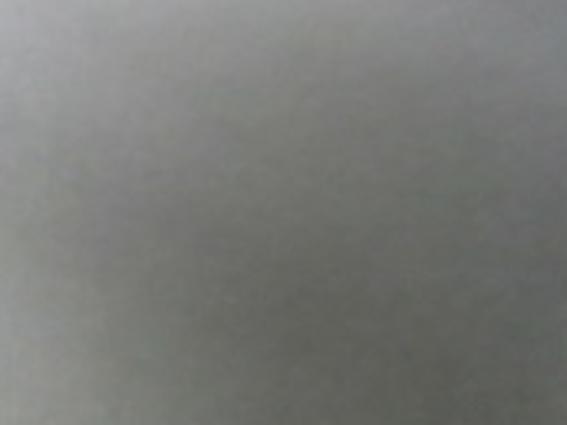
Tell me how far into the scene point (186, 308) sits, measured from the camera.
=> roughly 0.047 m
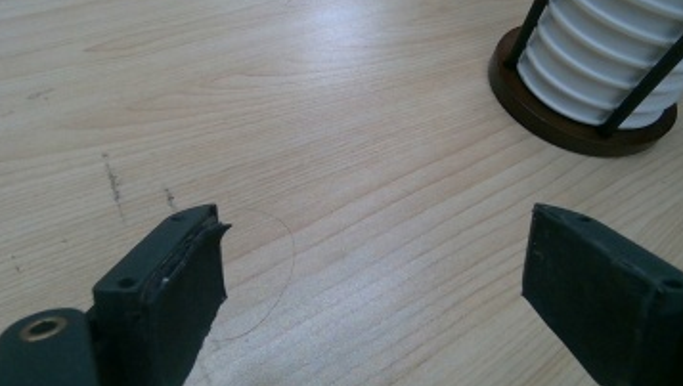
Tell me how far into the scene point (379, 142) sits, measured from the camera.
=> roughly 0.217 m
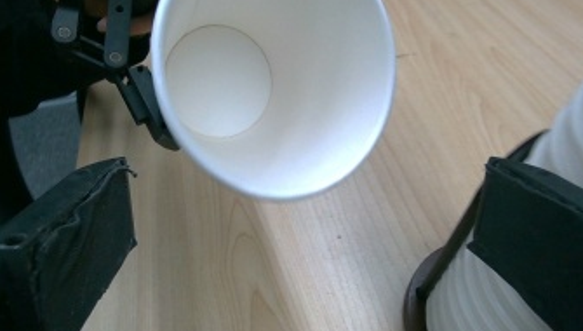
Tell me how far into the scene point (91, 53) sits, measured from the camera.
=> roughly 0.157 m
